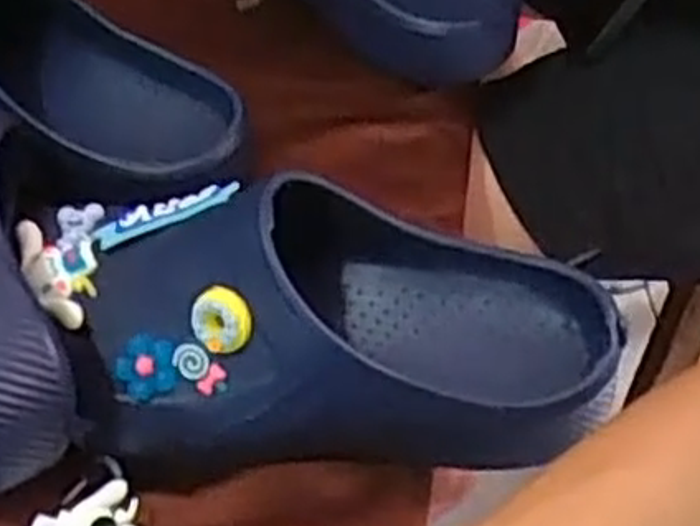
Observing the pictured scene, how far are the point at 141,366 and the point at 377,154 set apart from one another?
0.191m

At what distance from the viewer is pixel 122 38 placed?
0.571 metres

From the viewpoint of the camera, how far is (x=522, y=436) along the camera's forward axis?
1.437 ft

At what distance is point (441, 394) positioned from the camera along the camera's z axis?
42.5 centimetres

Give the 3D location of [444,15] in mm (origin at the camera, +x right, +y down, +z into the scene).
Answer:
(51, -133, 586)

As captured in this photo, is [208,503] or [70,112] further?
[70,112]

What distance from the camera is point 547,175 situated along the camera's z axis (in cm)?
63.4

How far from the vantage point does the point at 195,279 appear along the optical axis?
42.8 centimetres

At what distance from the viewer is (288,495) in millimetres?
453

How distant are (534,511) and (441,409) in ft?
0.401

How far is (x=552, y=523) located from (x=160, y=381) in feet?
0.597

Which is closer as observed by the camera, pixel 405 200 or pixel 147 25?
pixel 405 200

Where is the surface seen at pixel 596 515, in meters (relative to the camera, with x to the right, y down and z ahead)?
(0.068, 0.069, 0.311)

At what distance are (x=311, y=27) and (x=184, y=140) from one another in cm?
14.4

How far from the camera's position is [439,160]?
573mm

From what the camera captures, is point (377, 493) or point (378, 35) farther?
point (378, 35)

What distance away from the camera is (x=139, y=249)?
0.458 m

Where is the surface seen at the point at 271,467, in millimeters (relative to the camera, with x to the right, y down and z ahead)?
(-32, 84, 458)

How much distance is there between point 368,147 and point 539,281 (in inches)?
5.42

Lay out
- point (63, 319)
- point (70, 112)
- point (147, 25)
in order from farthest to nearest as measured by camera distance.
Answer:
point (147, 25)
point (70, 112)
point (63, 319)

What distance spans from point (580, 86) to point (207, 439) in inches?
12.17

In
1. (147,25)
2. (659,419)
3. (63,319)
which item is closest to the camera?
(659,419)

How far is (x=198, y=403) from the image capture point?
43.4 cm
